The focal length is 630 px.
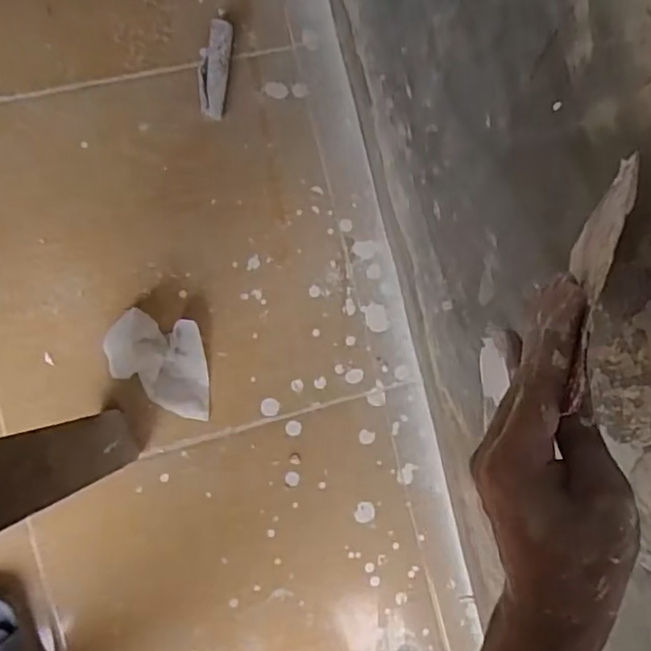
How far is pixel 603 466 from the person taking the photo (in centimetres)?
27.1

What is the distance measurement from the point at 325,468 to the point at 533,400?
1.545 feet

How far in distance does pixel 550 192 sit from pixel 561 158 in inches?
0.92

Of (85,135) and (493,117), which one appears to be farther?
(85,135)

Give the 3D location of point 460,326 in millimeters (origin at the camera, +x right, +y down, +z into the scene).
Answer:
(123, 1, 573)

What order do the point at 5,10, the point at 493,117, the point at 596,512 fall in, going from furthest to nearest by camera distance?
the point at 5,10
the point at 493,117
the point at 596,512

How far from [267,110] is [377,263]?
209 millimetres

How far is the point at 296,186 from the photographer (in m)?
0.705

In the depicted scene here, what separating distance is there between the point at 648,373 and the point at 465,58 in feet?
0.818

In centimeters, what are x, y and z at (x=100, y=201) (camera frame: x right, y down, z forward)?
(-24.2, -13.3, 67.2)

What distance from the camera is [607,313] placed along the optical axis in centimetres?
35.3

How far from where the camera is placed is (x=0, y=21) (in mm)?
654

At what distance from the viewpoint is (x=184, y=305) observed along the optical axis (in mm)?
688

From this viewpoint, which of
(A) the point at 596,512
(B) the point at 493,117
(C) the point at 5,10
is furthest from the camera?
(C) the point at 5,10

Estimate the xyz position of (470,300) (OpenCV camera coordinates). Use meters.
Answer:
(0.124, -0.021, 0.536)

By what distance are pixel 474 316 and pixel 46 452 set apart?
14.17 inches

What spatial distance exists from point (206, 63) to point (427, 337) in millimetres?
378

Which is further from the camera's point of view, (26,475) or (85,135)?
(85,135)

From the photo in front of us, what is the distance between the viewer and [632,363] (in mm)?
344

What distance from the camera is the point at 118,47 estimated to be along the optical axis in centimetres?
67.8

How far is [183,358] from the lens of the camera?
676mm

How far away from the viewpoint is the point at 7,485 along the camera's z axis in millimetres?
412
